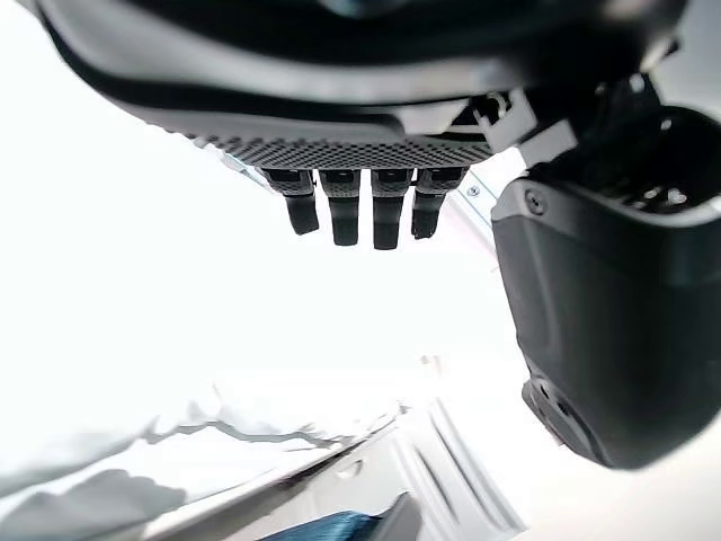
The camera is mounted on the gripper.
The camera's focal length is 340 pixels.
<question>The spot at pixel column 383, row 234 is further than the spot at pixel column 648, row 191 by how much?</question>
<answer>15.1 cm</answer>
<question>Say which is nearer to the lens: the spot at pixel column 632, row 468 or the spot at pixel column 62, row 480.</question>
<answer>The spot at pixel column 632, row 468</answer>
<question>Can you estimate how far the spot at pixel column 152, row 82 is from the spot at pixel column 103, row 522?</question>
<answer>38.2 cm</answer>
